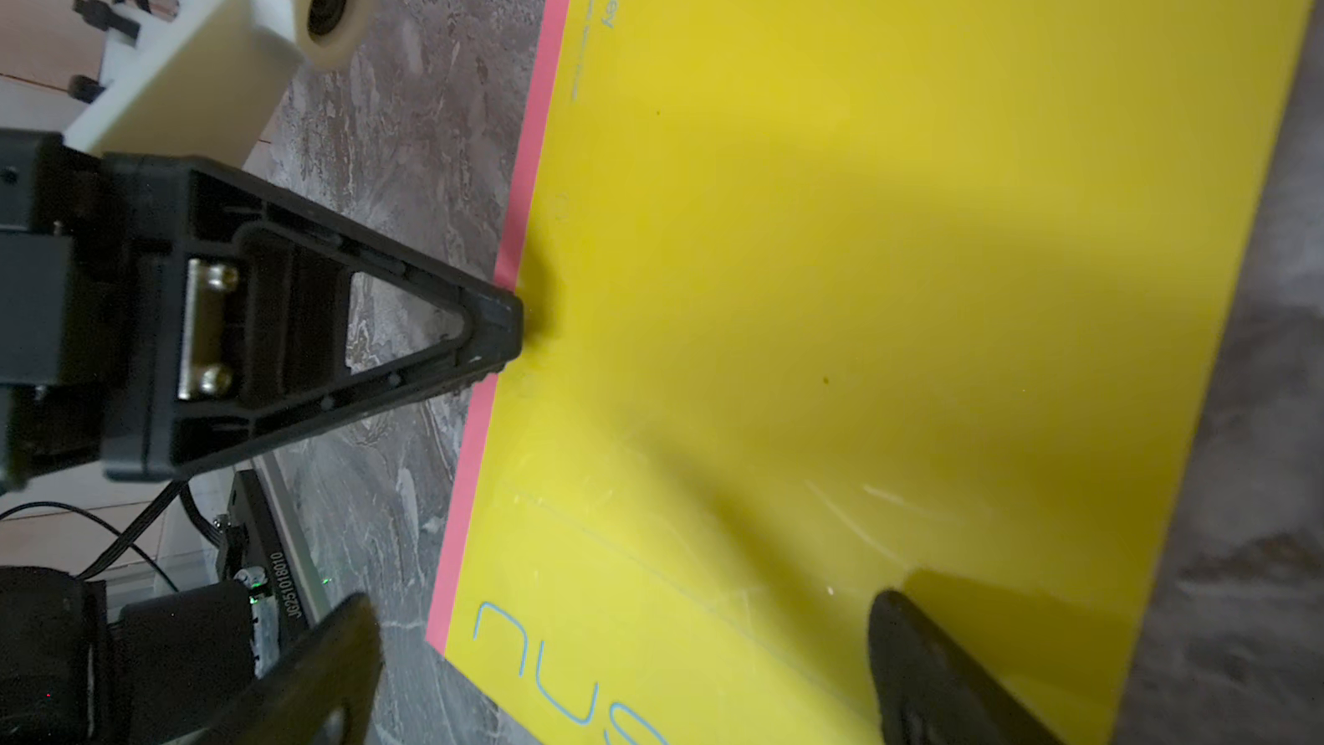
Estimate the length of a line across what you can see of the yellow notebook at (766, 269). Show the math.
Physical size ≈ 16.4 cm
Endpoints: (507, 220), (1213, 354)
Size in pixels = √((1213 − 507)² + (354 − 220)²) = 719 px
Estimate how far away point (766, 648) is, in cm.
11.5
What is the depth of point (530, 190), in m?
0.179
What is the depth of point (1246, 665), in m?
0.071
